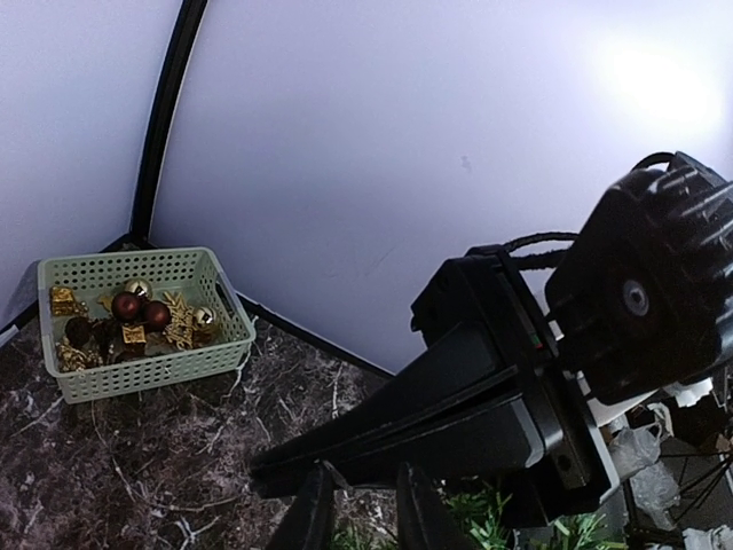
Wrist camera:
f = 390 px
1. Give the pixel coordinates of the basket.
150,367
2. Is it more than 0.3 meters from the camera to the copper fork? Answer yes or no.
Not visible.
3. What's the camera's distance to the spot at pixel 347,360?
About 0.767 meters.
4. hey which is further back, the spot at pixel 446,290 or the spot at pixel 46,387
The spot at pixel 46,387.
